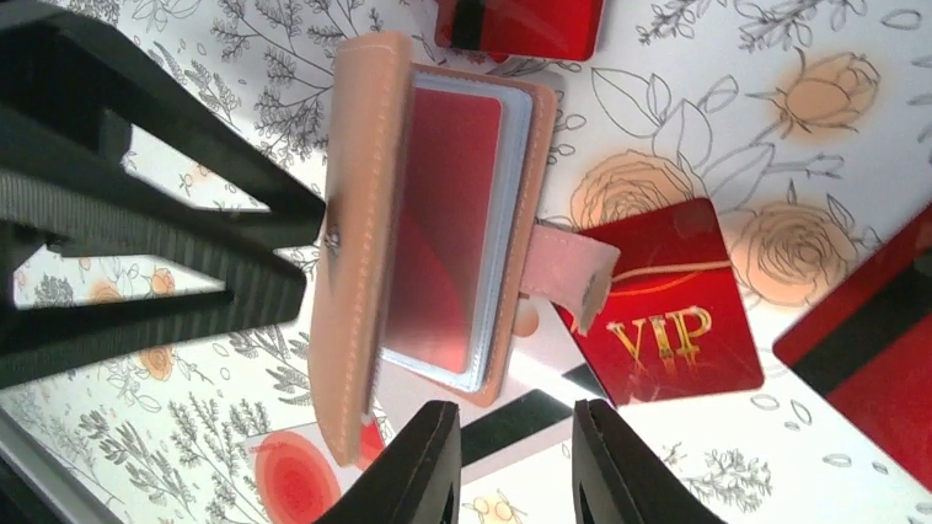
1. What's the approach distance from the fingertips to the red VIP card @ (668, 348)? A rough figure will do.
5 centimetres along the approach axis.
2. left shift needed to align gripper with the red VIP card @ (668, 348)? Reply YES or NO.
NO
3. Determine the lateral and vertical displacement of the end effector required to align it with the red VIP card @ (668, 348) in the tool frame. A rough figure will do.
It's 4 centimetres right and 2 centimetres down in the gripper's frame.
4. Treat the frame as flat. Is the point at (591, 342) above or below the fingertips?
The point at (591, 342) appears above the fingertips in the frame.
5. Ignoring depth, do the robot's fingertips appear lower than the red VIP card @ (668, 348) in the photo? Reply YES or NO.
YES.
